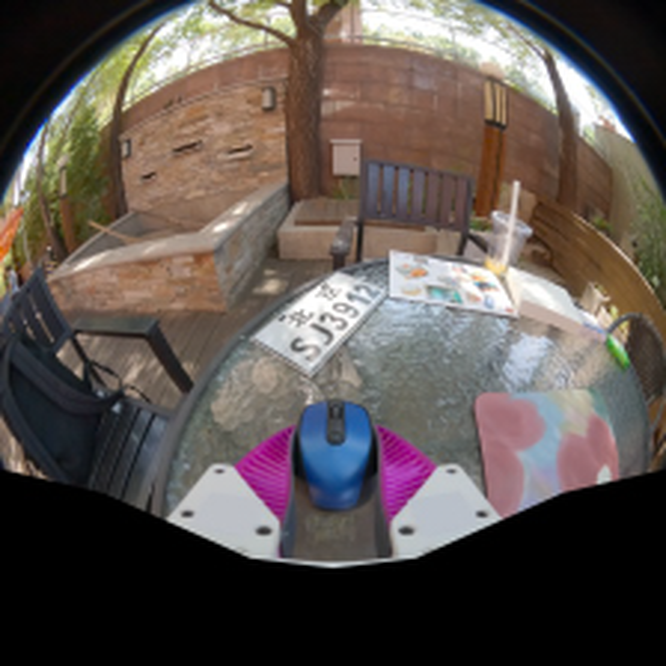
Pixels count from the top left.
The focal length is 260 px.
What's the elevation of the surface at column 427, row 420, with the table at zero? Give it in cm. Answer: It's 0.0 cm up.
